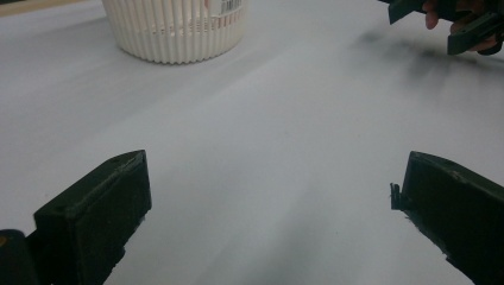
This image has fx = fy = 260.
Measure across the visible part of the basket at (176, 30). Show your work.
Real size: about 13.2 cm
Edge pixels: (113, 32), (243, 32)
Apparent size = 243 - 113 = 130 px
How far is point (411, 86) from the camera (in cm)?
29.6
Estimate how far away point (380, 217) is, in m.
0.170
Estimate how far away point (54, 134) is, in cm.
18.5
